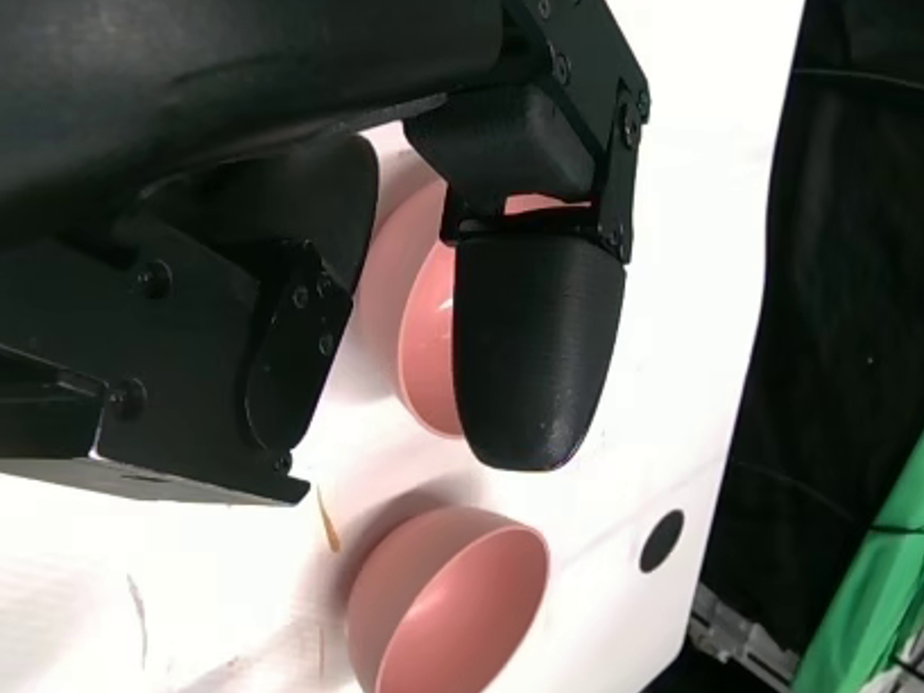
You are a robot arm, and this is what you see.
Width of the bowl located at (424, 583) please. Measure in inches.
4.5 inches
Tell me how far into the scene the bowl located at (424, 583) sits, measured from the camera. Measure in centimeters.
40.8 centimeters
